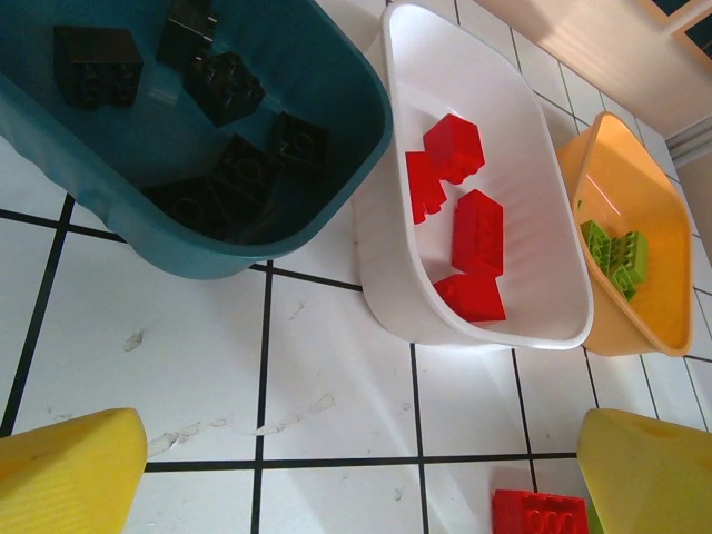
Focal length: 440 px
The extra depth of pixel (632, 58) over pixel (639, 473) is 21.1 in.
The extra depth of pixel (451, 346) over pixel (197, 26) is 2.6 in.
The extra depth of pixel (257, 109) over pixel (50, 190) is 3.0 in.
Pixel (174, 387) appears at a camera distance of 7.8 in.
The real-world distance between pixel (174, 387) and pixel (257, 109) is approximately 6.8 in.
